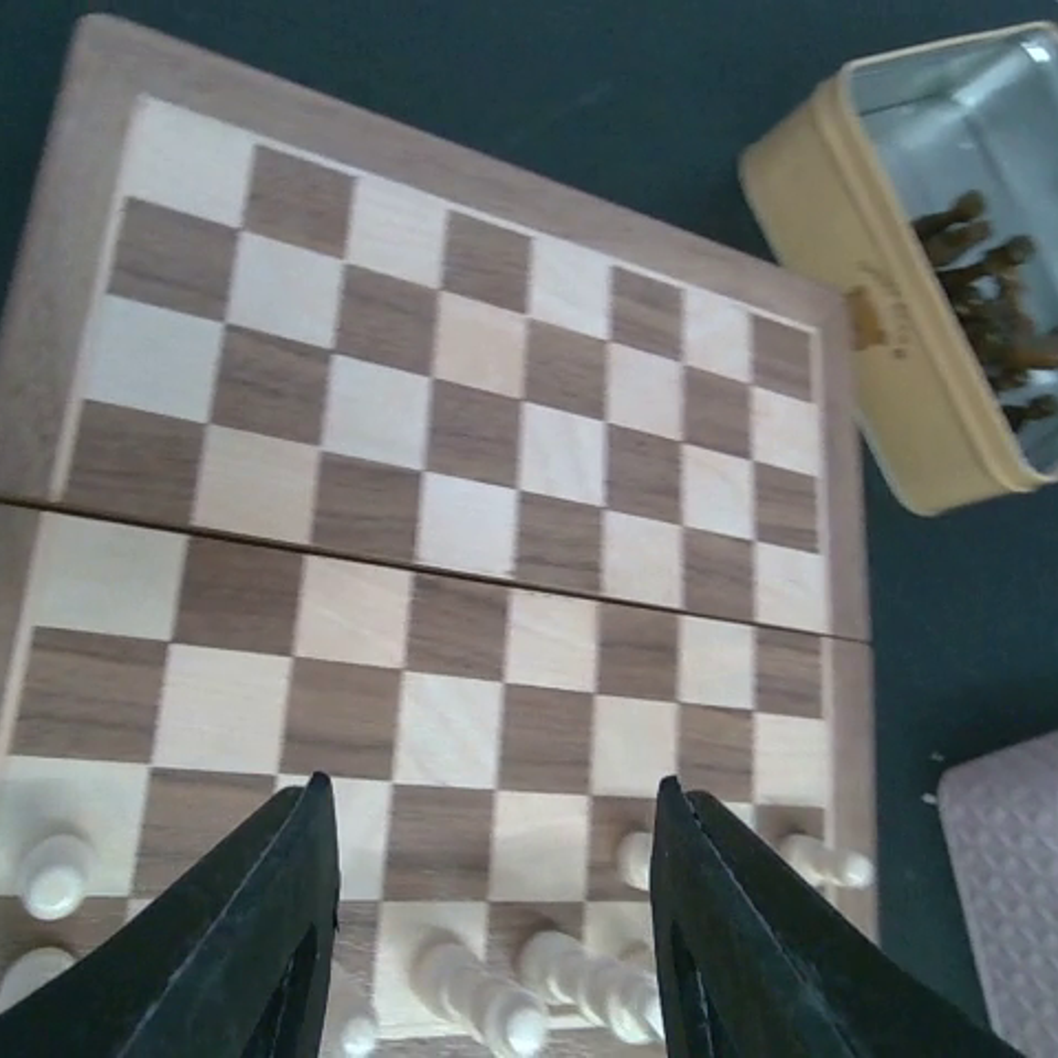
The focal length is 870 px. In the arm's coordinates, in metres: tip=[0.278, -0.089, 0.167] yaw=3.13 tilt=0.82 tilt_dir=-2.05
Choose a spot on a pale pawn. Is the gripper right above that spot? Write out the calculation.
Pale pawn: at (613, 992)
Where the gripper would land: (263, 796)
Gap right in the picture ≈ 0.076 m
Gap up in the picture ≈ -0.043 m
Picture right, in the arm's axes = (cos(yaw), sin(yaw)) = (cos(3.13), sin(3.13)) = (-1.000, 0.012)
Picture up, in the arm's axes = (-sin(yaw), cos(yaw)) = (-0.012, -1.000)
Move = gap right × picture right + gap up × picture up = 0.076 × (-1.000, 0.012) + (-0.043) × (-0.012, -1.000) = (-0.075, 0.044) m
Goal = tip + move = (0.278, -0.089) + (-0.075, 0.044) = (0.203, -0.045) m
Length of the move = √((-0.075)² + 0.044²) = 0.087 m
Lined up (within 0.02 m)? 0.087 ≥ 0.02, so no
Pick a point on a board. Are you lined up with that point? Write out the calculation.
Board: at (320, 329)
Where the gripper would land: (263, 796)
Gap right in the picture ≈ 0.007 m
Gap up in the picture ≈ 0.128 m
Picture right, in the arm's axes = (cos(yaw), sin(yaw)) = (cos(3.13), sin(3.13)) = (-1.000, 0.012)
Picture up, in the arm's axes = (-sin(yaw), cos(yaw)) = (-0.012, -1.000)
Move = gap right × picture right + gap up × picture up = 0.007 × (-1.000, 0.012) + 0.128 × (-0.012, -1.000) = (-0.009, -0.128) m
Goal = tip + move = (0.278, -0.089) + (-0.009, -0.128) = (0.269, -0.217) m
Length of the move = √((-0.009)² + (-0.128)²) = 0.128 m
Lined up (within 0.02 m)? 0.128 ≥ 0.02, so no
